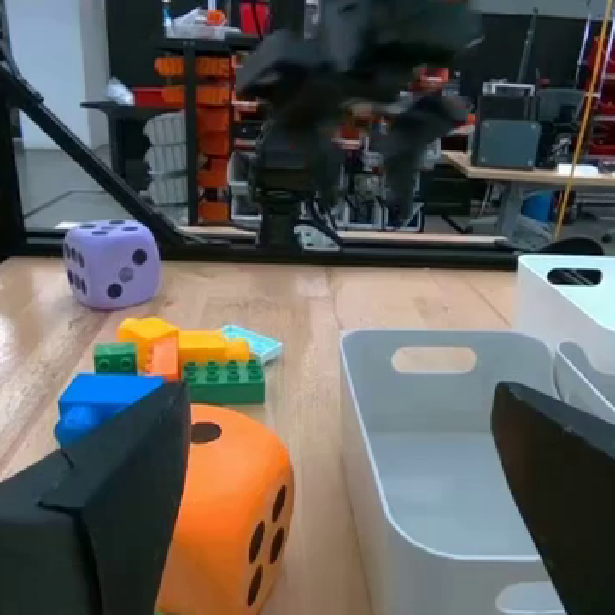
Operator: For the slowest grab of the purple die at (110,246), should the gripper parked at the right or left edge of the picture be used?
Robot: right
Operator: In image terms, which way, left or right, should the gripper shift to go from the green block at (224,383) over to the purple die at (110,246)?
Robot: left
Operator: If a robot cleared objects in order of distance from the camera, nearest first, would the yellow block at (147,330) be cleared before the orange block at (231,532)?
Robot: no
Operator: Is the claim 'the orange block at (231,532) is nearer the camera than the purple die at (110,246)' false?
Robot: no
